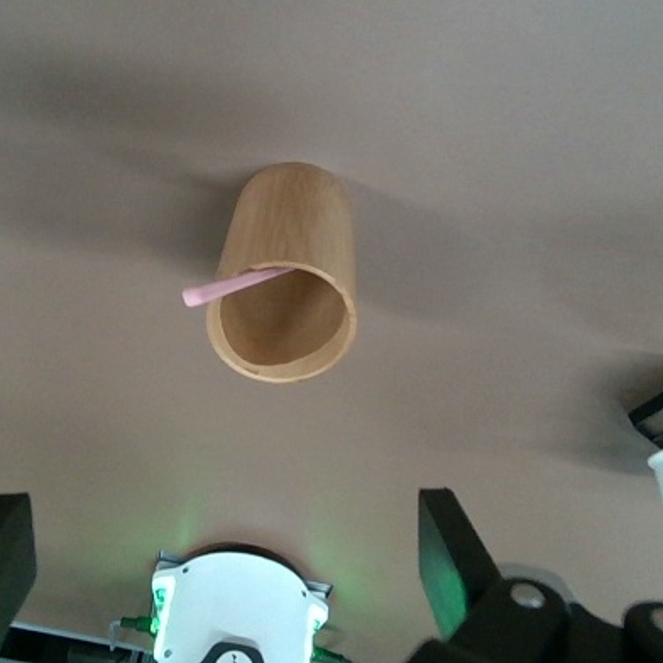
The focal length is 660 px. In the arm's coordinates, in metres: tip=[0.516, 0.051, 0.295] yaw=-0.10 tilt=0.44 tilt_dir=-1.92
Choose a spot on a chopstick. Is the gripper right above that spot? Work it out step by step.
Chopstick: at (235, 288)
Where the gripper would land: (305, 115)
Error right in the picture ≈ -0.026 m
Error up in the picture ≈ -0.050 m
Picture right, in the arm's axes = (cos(yaw), sin(yaw)) = (cos(-0.10), sin(-0.10)) = (0.995, -0.100)
Picture up, in the arm's axes = (-sin(yaw), cos(yaw)) = (0.100, 0.995)
Move = error right × picture right + error up × picture up = -0.026 × (0.995, -0.100) + (-0.050) × (0.100, 0.995) = (-0.031, -0.047) m
Target = tip + move = (0.516, 0.051) + (-0.031, -0.047) = (0.485, 0.004) m
Length of the move = √((-0.031)² + (-0.047)²) = 0.056 m
Lined up (within 0.02 m)? 0.056 ≥ 0.02, so no
